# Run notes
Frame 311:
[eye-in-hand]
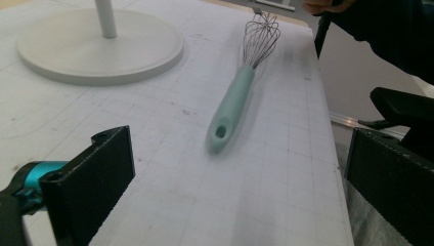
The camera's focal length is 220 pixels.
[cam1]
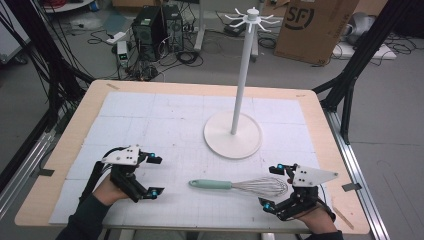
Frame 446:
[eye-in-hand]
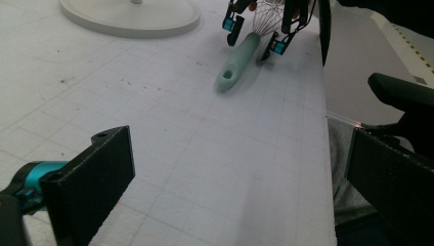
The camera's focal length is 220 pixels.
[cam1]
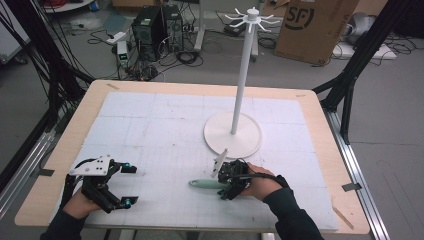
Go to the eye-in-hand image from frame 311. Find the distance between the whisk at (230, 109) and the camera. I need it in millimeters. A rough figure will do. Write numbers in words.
Two hundred eighteen millimetres

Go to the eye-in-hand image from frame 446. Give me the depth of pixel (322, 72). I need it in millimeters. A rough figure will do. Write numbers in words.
Three hundred twenty-eight millimetres

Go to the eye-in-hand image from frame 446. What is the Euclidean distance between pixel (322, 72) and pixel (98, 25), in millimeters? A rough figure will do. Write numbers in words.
Three hundred fifteen millimetres

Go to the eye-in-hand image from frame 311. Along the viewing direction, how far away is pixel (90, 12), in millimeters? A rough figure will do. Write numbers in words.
Three hundred sixty-four millimetres

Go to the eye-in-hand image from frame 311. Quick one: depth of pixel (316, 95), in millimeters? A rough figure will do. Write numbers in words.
Three hundred three millimetres

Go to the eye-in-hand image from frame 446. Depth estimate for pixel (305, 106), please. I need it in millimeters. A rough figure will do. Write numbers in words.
Two hundred fifty-six millimetres

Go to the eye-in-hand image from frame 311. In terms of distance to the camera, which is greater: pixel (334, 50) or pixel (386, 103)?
Pixel (334, 50)

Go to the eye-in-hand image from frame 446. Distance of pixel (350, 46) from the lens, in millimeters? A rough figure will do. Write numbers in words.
Two thousand three hundred eighty-four millimetres

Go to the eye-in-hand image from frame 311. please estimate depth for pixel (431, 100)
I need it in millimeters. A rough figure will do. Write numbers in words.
Three hundred ninety-four millimetres

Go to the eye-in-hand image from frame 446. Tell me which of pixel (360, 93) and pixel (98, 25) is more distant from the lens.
Pixel (360, 93)

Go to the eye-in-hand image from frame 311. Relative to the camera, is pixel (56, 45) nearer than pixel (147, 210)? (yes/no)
No

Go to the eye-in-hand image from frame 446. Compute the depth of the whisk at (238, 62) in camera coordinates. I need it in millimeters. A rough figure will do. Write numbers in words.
Two hundred fifty-five millimetres

